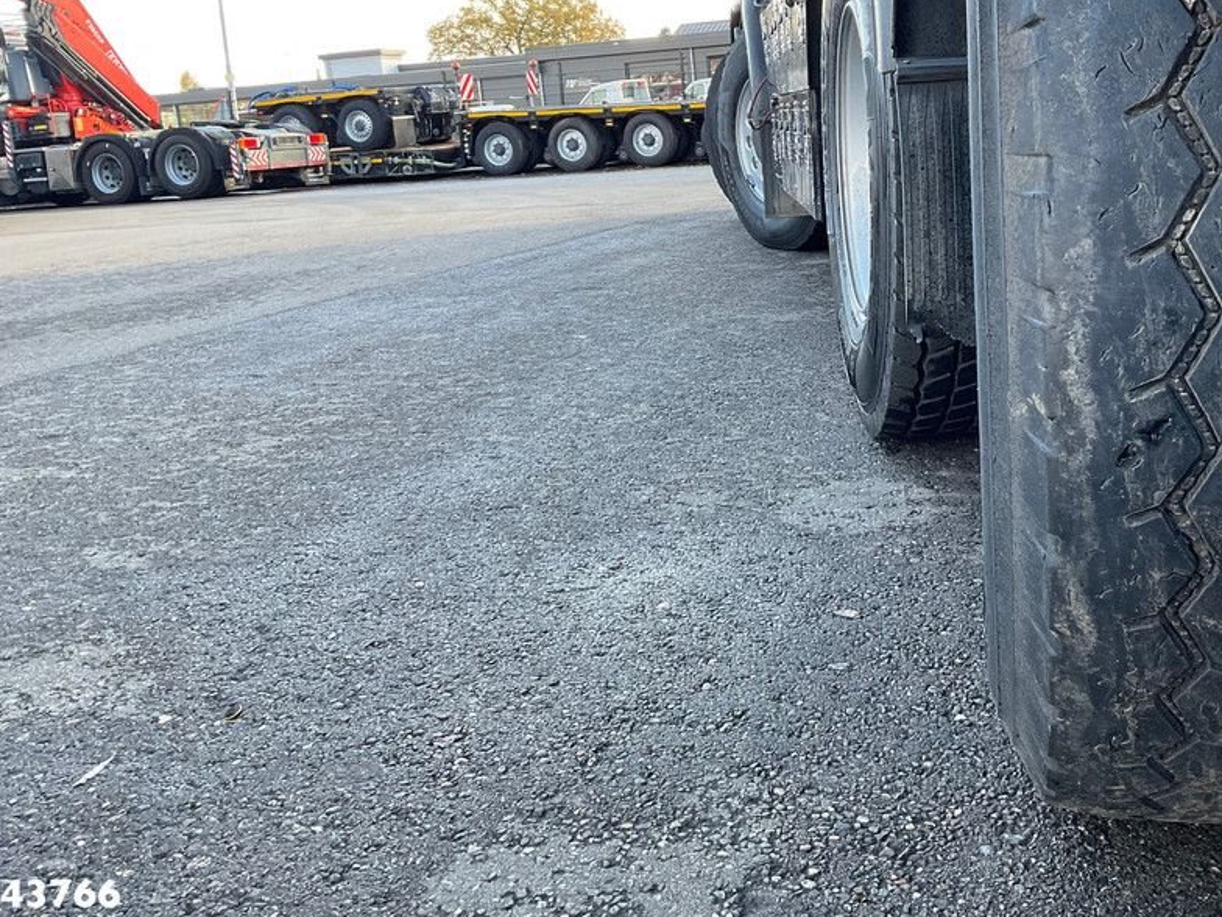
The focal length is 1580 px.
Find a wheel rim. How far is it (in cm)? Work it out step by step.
Pixel: (853, 167)
Edge pixels: (850, 3), (856, 336)
Apparent size = sqrt((856 - 850)^2 + (336 - 3)^2) = 333 px
True size: about 62.6 cm
Depth = focal length * true size / apparent size = 1580 * 62.6 / 333 = 297.0 cm
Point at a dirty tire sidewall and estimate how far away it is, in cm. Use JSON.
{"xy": [886, 332], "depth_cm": 268.4}
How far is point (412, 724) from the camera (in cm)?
239.8
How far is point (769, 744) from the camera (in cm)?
236.2
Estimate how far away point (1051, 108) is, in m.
2.175
